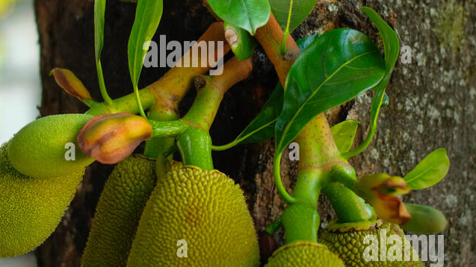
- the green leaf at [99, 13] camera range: 98.5 cm
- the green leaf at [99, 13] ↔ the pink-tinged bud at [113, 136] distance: 16.8 cm
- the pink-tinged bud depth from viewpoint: 87.3 cm
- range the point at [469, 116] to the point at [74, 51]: 55.7 cm
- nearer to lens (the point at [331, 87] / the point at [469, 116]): the point at [331, 87]
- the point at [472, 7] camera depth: 123.9 cm
